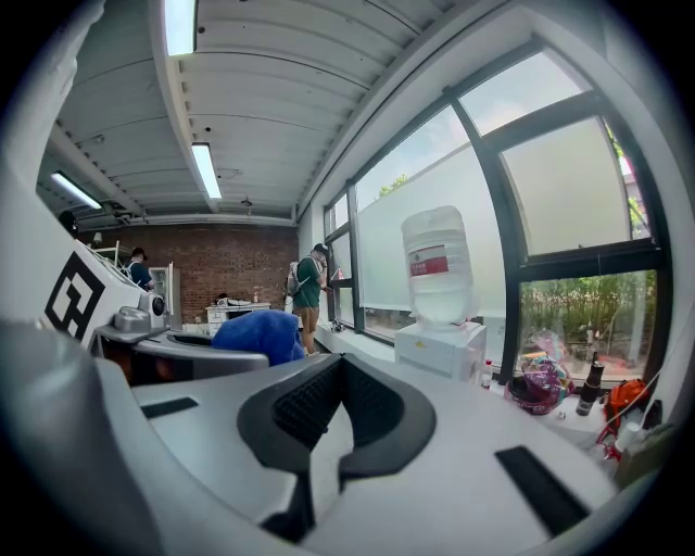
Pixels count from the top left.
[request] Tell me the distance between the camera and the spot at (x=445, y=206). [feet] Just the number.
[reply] 1.7
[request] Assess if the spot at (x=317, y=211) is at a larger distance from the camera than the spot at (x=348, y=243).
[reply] Yes.
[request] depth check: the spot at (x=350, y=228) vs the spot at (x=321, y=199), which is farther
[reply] spot at (x=321, y=199)
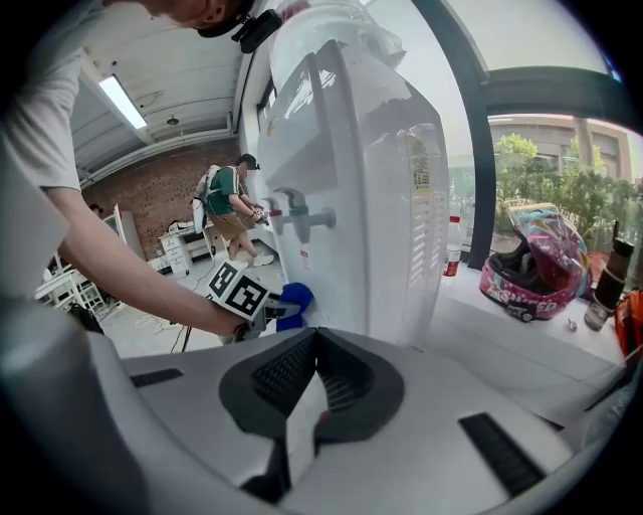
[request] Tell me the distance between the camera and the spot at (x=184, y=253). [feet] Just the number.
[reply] 8.3
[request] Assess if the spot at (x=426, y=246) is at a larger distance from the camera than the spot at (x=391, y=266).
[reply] Yes.
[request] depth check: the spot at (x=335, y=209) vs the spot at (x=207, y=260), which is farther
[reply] spot at (x=207, y=260)
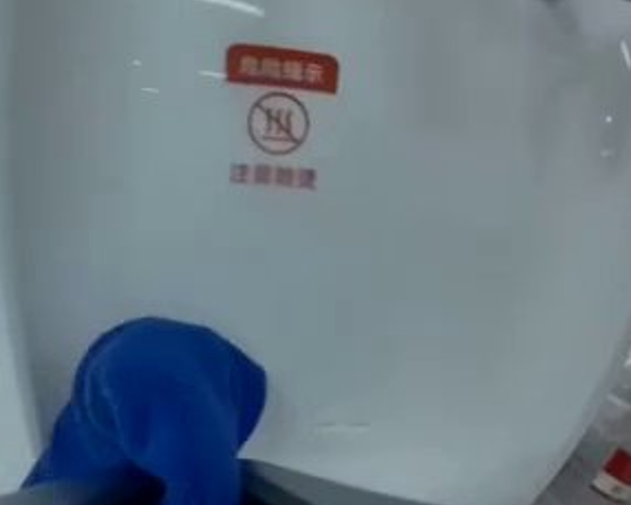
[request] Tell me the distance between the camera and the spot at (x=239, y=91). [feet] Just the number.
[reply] 0.3
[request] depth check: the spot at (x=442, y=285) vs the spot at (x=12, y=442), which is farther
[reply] spot at (x=442, y=285)
